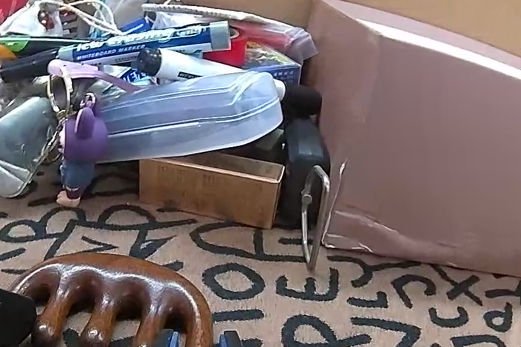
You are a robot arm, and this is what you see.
Which side of the purple doll keychain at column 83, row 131 would you tap to send it away from the middle of the picture, right or left?
(A) left (B) right
Answer: B
Which half of the photo should I crop off to keep the purple doll keychain, right or left?
(A) left (B) right
Answer: B
